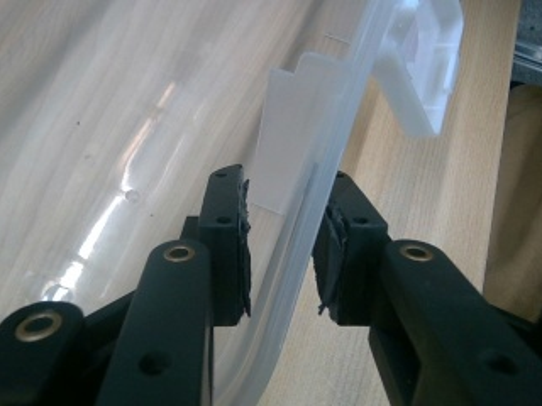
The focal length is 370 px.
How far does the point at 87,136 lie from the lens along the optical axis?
0.18m

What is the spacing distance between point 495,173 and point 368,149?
0.07m

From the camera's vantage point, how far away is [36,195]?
0.558 feet

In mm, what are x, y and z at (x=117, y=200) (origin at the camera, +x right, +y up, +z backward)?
(-74, 1, -174)

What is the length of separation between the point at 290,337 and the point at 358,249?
9.3cm

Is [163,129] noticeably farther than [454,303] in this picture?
Yes

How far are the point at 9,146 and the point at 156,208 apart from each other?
0.08 meters

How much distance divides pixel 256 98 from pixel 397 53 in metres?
0.11

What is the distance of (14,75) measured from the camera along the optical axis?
0.19 metres

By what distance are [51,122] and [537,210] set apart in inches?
10.89

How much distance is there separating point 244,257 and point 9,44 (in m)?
0.21

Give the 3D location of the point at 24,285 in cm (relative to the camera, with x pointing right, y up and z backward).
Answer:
(-10.9, -3.6, -15.5)

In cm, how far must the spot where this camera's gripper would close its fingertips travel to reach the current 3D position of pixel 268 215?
6.4

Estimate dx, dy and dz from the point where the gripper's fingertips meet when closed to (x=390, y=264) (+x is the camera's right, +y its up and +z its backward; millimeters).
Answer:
(21, -5, 39)

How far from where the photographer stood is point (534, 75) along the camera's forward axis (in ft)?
3.65

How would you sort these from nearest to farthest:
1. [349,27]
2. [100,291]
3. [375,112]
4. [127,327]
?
[127,327]
[100,291]
[375,112]
[349,27]

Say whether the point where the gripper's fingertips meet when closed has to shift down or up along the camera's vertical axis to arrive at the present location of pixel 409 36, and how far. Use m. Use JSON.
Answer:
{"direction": "up", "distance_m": 0.059}

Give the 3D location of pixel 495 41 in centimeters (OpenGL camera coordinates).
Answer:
(14.4, 10.4, -24.4)

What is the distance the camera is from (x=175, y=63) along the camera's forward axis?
0.21 metres

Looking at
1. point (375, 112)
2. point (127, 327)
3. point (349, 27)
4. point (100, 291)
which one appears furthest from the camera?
point (349, 27)

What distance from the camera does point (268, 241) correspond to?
0.17 metres

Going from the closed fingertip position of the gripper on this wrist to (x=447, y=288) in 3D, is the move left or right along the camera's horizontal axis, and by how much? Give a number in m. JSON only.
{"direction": "right", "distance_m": 0.029}

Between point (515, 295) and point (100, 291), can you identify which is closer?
point (100, 291)

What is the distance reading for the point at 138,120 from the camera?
0.19 meters

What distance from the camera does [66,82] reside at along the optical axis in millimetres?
195

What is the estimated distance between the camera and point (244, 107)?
20.2cm

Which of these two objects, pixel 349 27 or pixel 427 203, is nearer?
pixel 427 203
